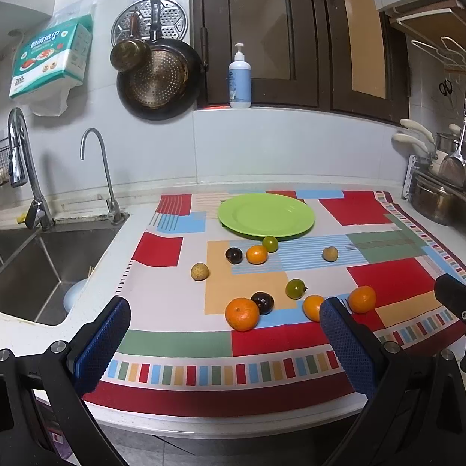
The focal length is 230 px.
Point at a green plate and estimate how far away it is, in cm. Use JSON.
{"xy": [253, 214], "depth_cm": 52.2}
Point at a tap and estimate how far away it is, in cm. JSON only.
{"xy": [39, 213], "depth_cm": 51.3}
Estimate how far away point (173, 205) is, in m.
0.578
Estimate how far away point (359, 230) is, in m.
0.456
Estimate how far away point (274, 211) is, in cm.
53.5
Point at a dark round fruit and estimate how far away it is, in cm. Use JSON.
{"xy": [265, 302], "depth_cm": 27.4}
